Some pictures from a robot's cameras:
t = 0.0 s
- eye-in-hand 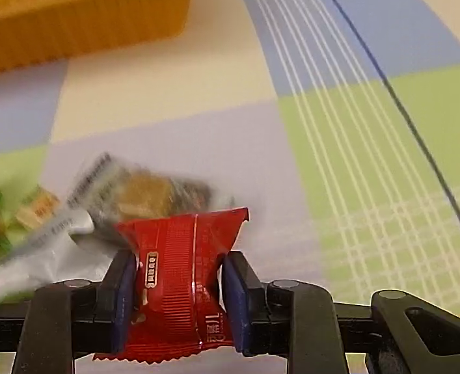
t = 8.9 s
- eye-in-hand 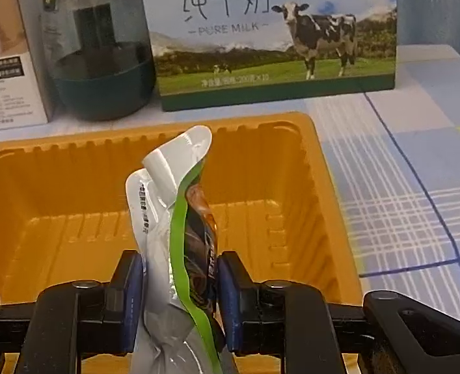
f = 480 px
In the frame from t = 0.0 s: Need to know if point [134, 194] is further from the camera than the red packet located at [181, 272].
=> Yes.
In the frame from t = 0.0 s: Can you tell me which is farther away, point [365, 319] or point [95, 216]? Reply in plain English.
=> Of point [365, 319] and point [95, 216], the one sitting further away is point [95, 216].
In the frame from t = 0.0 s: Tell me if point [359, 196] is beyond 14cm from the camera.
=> Yes.
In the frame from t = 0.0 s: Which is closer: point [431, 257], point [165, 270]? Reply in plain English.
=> Comparing point [431, 257] with point [165, 270], the nearer to the camera is point [165, 270].
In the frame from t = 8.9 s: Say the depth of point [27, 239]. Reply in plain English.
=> The depth of point [27, 239] is 38.1cm.
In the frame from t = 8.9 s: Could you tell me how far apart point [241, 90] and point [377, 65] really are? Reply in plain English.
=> As the crow flies, point [241, 90] to point [377, 65] is 15.9cm.
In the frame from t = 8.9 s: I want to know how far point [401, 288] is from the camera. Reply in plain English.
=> Relative to the camera, point [401, 288] sits at a depth of 31.9cm.
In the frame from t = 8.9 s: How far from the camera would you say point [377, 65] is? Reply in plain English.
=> From where the picture was taken, point [377, 65] is about 52.4cm away.
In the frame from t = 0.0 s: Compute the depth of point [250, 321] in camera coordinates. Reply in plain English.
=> Looking through the camera, point [250, 321] is about 9.5cm away.
